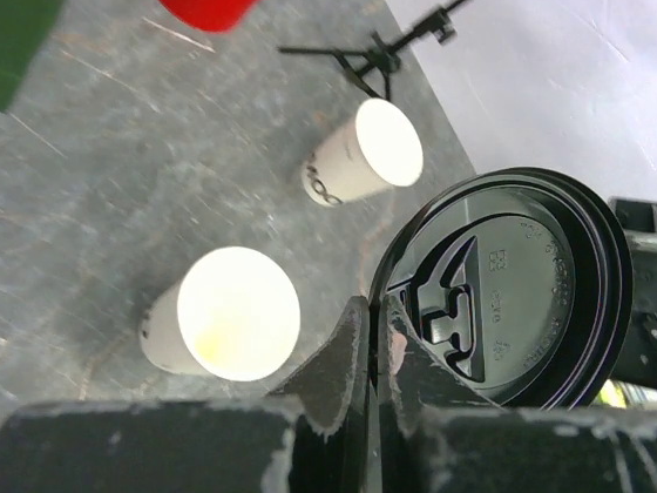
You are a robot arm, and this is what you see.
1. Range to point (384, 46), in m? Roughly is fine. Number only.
0.59
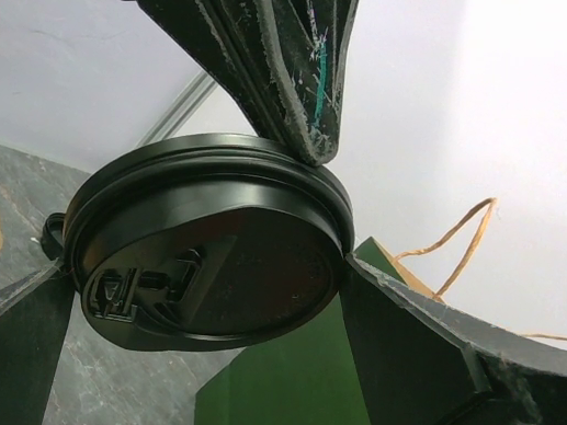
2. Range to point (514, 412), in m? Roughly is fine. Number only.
0.07
